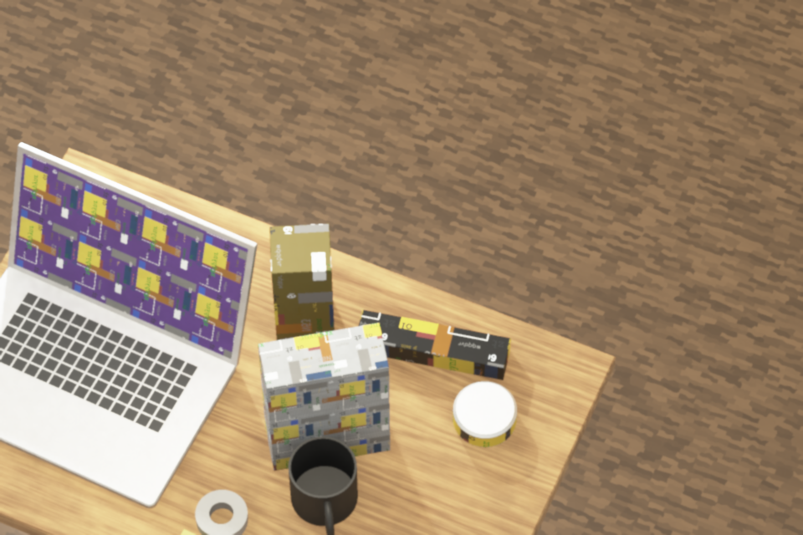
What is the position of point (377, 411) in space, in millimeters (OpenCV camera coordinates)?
(-31, 187, 3966)

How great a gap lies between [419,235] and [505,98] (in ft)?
1.060

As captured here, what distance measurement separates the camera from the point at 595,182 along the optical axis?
5.347 m

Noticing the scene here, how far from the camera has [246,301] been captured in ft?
13.261

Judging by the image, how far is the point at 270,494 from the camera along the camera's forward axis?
4037mm

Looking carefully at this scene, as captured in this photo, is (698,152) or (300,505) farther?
(698,152)

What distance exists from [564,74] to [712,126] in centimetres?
28.1

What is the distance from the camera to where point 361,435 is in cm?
401.6

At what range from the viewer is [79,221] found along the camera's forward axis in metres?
4.090

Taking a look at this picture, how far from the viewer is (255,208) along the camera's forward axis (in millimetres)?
5323

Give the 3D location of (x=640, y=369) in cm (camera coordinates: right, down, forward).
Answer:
(40.3, 17.3, 515.9)

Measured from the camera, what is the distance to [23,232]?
4.149 m

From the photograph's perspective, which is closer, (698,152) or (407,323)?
(407,323)

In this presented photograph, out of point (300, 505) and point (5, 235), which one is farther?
point (5, 235)

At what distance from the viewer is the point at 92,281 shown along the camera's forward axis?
414.5 cm

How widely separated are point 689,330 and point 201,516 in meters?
1.430

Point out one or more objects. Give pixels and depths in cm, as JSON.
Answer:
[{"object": "mug", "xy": [323, 481], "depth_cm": 404.2}]

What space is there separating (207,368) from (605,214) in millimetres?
1363
